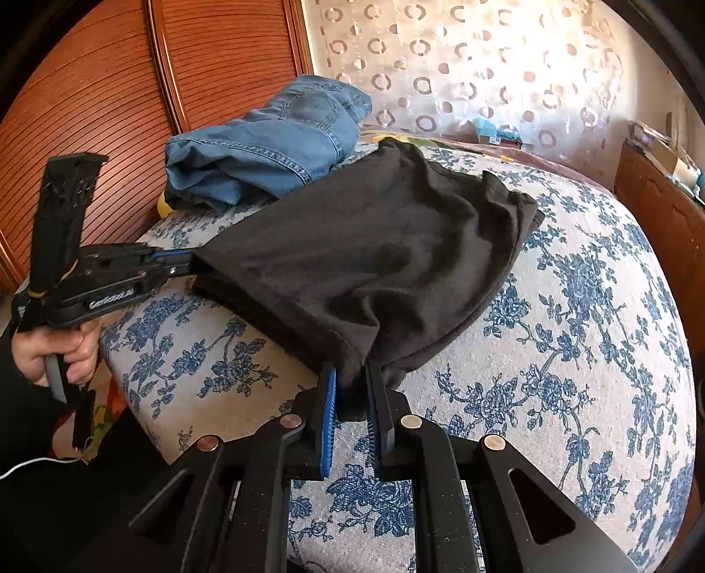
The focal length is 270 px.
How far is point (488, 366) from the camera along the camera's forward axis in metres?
0.133

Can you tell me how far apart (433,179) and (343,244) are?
131 mm

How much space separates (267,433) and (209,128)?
36.7cm

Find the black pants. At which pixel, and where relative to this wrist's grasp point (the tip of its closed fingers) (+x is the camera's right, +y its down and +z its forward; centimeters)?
(375, 247), offset (1.5, -7.3, 5.5)

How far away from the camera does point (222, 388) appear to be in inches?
5.67

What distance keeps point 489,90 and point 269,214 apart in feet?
6.628

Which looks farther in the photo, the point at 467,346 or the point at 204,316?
the point at 204,316

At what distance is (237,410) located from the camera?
13.4 centimetres

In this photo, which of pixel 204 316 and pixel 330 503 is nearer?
pixel 330 503

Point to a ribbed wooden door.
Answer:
[110,88]

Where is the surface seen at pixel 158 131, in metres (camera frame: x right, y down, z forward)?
(-0.608, -0.534, 0.568)

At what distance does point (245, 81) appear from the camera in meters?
0.739

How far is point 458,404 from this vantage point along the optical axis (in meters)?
0.122

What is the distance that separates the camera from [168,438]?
0.121 meters

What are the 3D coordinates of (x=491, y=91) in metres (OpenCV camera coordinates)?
(0.975, -1.446, 1.271)

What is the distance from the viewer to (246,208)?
0.292 m

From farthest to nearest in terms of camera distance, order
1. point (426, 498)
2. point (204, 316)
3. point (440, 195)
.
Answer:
point (440, 195), point (204, 316), point (426, 498)

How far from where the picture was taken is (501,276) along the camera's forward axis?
0.519 ft

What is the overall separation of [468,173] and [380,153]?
0.115m
